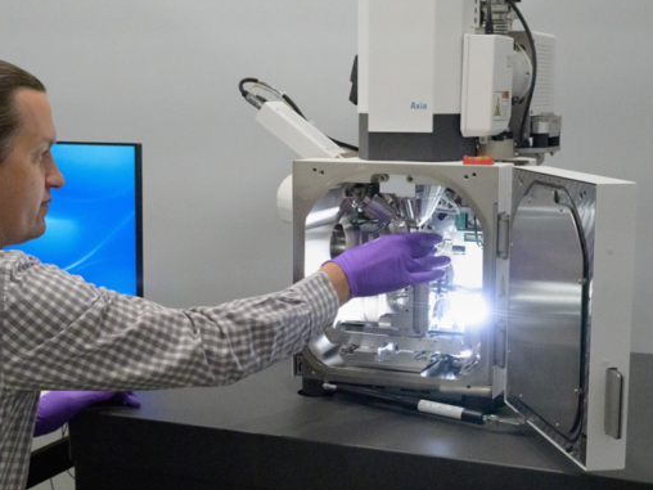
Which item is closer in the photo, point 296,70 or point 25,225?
point 25,225

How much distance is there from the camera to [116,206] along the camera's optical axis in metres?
1.79

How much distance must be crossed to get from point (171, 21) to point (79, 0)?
26 cm

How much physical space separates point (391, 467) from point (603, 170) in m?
0.98

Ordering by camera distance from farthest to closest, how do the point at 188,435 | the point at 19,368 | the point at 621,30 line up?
the point at 621,30
the point at 188,435
the point at 19,368

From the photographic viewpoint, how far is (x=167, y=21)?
2.09 metres

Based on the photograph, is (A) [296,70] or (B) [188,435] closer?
(B) [188,435]

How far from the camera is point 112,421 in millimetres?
1289

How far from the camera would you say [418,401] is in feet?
4.27

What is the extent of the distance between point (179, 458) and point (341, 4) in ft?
3.71

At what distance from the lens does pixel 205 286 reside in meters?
2.16

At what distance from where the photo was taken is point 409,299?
4.41 ft

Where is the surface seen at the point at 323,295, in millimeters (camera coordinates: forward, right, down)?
(1188, -5, 68)

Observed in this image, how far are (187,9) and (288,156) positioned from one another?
0.42 metres

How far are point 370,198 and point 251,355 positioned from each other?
35 centimetres

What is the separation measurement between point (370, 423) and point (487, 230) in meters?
0.32

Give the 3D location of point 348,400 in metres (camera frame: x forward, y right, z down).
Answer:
(1.36, 0.03, 0.24)

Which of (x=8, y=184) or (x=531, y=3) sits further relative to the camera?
(x=531, y=3)

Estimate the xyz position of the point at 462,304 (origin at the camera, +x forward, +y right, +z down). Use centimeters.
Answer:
(132, 20, 9)

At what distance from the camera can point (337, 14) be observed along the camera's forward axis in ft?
6.49

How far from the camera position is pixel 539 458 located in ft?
3.72

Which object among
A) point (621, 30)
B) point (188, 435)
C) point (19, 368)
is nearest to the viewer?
point (19, 368)

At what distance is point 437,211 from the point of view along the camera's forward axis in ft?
4.42
